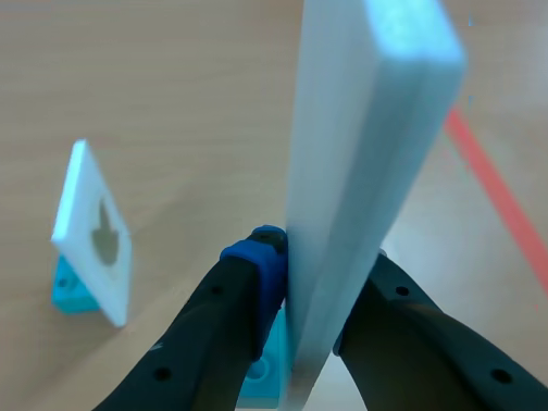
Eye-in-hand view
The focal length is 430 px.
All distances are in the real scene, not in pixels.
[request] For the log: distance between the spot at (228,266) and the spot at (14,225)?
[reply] 9.1in
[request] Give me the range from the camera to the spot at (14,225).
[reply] 10.7in
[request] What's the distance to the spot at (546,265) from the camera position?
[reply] 10.9in
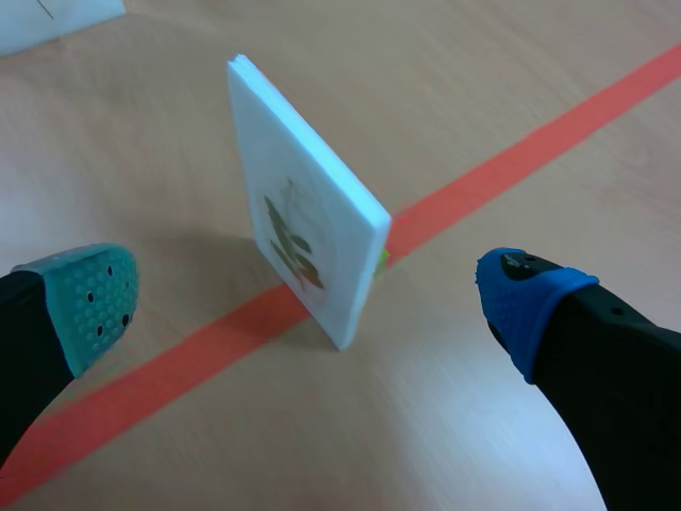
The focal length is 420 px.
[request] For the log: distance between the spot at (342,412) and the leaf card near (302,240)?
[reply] 3.0in
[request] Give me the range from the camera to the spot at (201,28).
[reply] 10.5in
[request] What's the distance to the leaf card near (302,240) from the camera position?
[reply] 5.3in
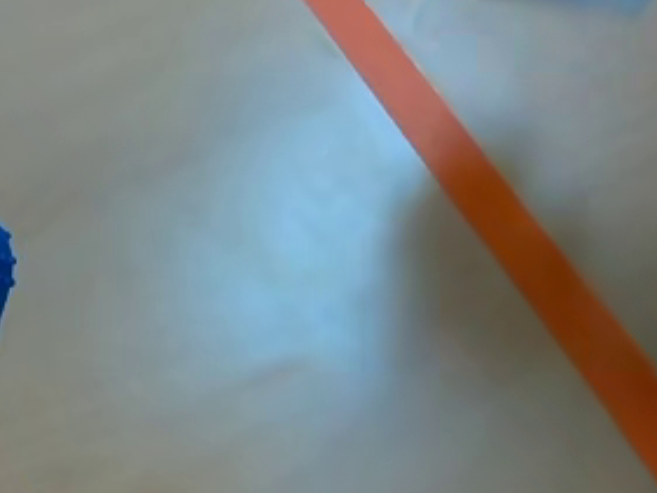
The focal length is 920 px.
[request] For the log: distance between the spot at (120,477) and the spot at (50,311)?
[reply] 2.1in
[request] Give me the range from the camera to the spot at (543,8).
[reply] 12.8in
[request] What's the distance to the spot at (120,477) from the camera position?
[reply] 9.8in
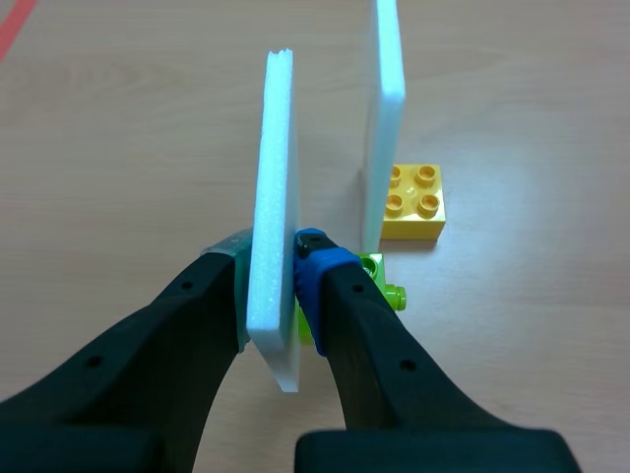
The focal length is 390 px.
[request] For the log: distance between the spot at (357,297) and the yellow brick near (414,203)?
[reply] 4.2in
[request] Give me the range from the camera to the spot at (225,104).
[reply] 10.0in
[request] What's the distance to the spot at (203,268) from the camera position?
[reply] 3.8in
